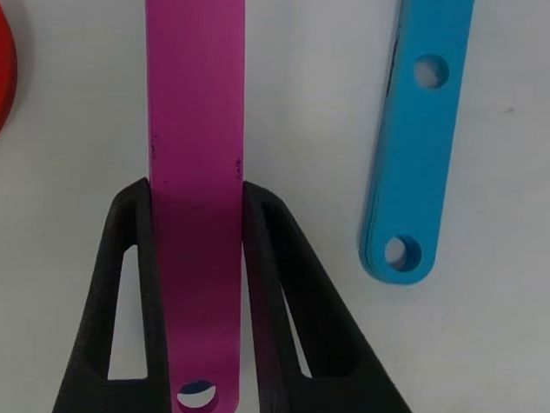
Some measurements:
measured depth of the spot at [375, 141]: 16.8 centimeters
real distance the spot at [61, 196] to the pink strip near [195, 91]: 5.5 centimeters
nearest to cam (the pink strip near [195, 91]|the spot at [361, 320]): the pink strip near [195, 91]
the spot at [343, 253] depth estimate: 16.2 centimeters
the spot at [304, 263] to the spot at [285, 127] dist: 6.5 centimeters
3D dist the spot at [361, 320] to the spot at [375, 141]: 5.0 centimeters
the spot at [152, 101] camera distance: 11.2 centimeters
